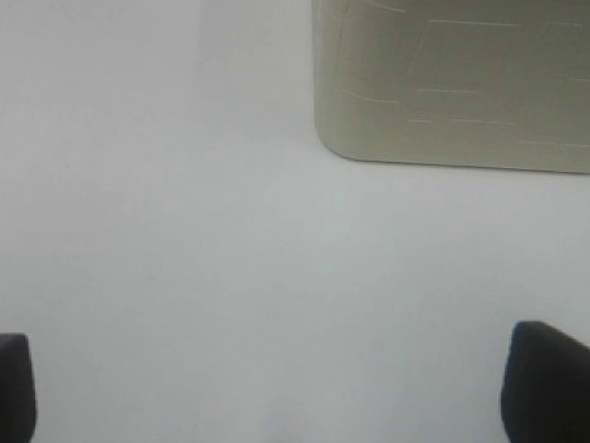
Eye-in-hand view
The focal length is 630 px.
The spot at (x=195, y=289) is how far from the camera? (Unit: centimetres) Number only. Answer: 36.5
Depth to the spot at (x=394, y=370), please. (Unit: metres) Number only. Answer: 0.349
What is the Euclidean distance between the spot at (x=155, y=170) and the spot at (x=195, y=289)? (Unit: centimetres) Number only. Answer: 9.3
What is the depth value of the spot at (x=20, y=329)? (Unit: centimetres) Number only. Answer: 34.3
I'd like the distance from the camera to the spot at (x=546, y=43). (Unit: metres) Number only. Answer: 0.321
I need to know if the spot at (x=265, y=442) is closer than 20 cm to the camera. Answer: no
